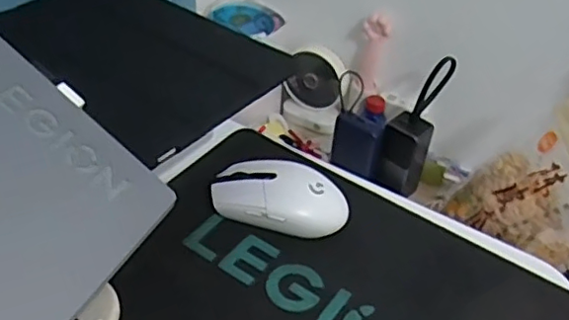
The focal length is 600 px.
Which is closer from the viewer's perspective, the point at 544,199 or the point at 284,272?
the point at 284,272

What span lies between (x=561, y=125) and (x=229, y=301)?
1.555 feet

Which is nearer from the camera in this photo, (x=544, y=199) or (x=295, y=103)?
(x=544, y=199)

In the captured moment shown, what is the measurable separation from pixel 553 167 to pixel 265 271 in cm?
40.2

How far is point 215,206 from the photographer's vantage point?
0.489 m

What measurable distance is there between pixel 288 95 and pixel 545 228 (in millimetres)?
492

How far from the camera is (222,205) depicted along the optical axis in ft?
1.592

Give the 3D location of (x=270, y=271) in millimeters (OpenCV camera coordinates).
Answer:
(-11, 85, 458)

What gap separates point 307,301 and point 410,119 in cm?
45.7

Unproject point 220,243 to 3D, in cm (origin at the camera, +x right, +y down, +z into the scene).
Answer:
(-5.0, 6.6, 47.6)

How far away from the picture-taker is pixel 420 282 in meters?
0.463

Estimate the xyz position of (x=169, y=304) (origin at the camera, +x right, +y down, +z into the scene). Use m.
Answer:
(-0.082, 0.104, 0.431)

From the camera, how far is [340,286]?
0.457 metres

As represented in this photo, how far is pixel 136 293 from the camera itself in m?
0.435

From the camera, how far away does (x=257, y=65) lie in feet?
1.616

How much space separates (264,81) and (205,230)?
0.128m

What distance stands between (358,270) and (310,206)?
0.061 meters

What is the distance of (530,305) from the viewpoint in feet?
1.481

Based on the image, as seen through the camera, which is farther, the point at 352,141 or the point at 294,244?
the point at 352,141

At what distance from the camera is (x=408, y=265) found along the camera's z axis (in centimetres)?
47.4

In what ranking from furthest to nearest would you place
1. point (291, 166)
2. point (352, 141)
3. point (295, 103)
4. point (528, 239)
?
point (295, 103), point (352, 141), point (528, 239), point (291, 166)

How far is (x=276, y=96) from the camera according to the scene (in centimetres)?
102.1

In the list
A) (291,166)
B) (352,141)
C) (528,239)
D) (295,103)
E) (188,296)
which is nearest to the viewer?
(188,296)
